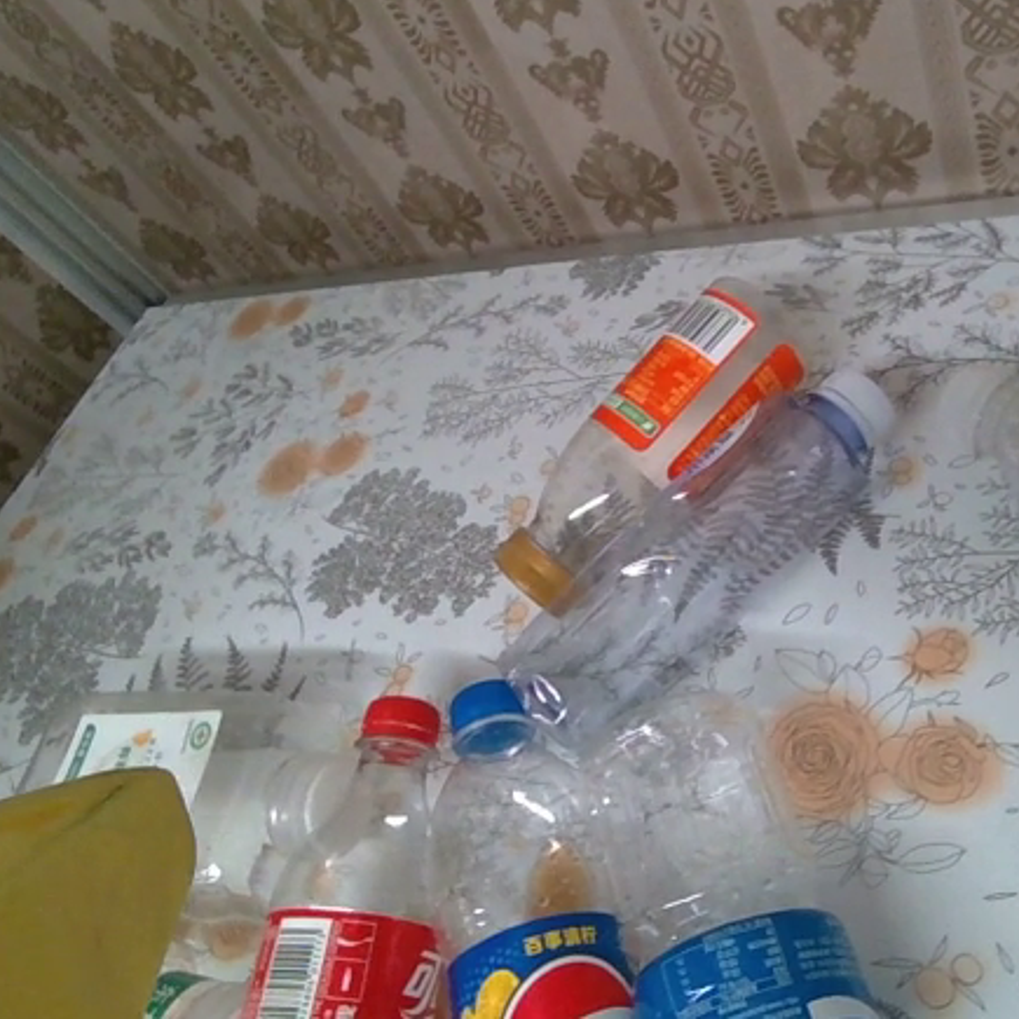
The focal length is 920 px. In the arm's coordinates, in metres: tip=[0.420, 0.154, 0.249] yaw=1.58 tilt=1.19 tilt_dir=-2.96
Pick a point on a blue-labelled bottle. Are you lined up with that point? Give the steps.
Blue-labelled bottle: at (755, 961)
Where the gripper would land if lowered vertically: below the picture
Error right in the picture ≈ -0.038 m
Error up in the picture ≈ 0.021 m
Picture right, in the arm's axes = (cos(yaw), sin(yaw)) = (cos(1.58), sin(1.58)) = (-0.009, 1.000)
Picture up, in the arm's axes = (-sin(yaw), cos(yaw)) = (-1.000, -0.009)
Move = error right · picture right + error up · picture up = -0.038 · (-0.009, 1.000) + 0.021 · (-1.000, -0.009) = (-0.021, -0.038) m
Goal = tip + move = (0.420, 0.154) + (-0.021, -0.038) = (0.399, 0.116) m
Length of the move = √((-0.021)² + (-0.038)²) = 0.043 m
Lined up (within 0.02 m)? 0.043 ≥ 0.02, so no
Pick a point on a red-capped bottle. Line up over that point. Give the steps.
Red-capped bottle: at (357, 926)
Where the gripper would land if lowered vertically: below the picture
Error right in the picture ≈ -0.171 m
Error up in the picture ≈ 0.045 m
Picture right, in the arm's axes = (cos(yaw), sin(yaw)) = (cos(1.58), sin(1.58)) = (-0.009, 1.000)
Picture up, in the arm's axes = (-sin(yaw), cos(yaw)) = (-1.000, -0.009)
Move = error right · picture right + error up · picture up = -0.171 · (-0.009, 1.000) + 0.045 · (-1.000, -0.009) = (-0.043, -0.171) m
Goal = tip + move = (0.420, 0.154) + (-0.043, -0.171) = (0.377, -0.017) m
Length of the move = √((-0.043)² + (-0.171)²) = 0.176 m
Lined up to begin with (within 0.02 m)? 0.176 ≥ 0.02, so no
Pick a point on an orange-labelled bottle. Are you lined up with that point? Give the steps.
Orange-labelled bottle: at (661, 399)
Where the gripper would land if lowered vertically: below the picture
Error right in the picture ≈ -0.055 m
Error up in the picture ≈ 0.228 m
Picture right, in the arm's axes = (cos(yaw), sin(yaw)) = (cos(1.58), sin(1.58)) = (-0.009, 1.000)
Picture up, in the arm's axes = (-sin(yaw), cos(yaw)) = (-1.000, -0.009)
Move = error right · picture right + error up · picture up = -0.055 · (-0.009, 1.000) + 0.228 · (-1.000, -0.009) = (-0.228, -0.057) m
Goal = tip + move = (0.420, 0.154) + (-0.228, -0.057) = (0.192, 0.097) m
Length of the move = √((-0.228)² + (-0.057)²) = 0.235 m
Lined up (within 0.02 m)? 0.235 ≥ 0.02, so no
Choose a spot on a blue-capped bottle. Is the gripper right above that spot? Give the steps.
Blue-capped bottle: at (509, 926)
Where the gripper would land if lowered vertically: below the picture
Error right in the picture ≈ -0.125 m
Error up in the picture ≈ 0.043 m
Picture right, in the arm's axes = (cos(yaw), sin(yaw)) = (cos(1.58), sin(1.58)) = (-0.009, 1.000)
Picture up, in the arm's axes = (-sin(yaw), cos(yaw)) = (-1.000, -0.009)
Move = error right · picture right + error up · picture up = -0.125 · (-0.009, 1.000) + 0.043 · (-1.000, -0.009) = (-0.042, -0.125) m
Goal = tip + move = (0.420, 0.154) + (-0.042, -0.125) = (0.378, 0.029) m
Length of the move = √((-0.042)² + (-0.125)²) = 0.132 m
Lined up (within 0.02 m)? 0.132 ≥ 0.02, so no
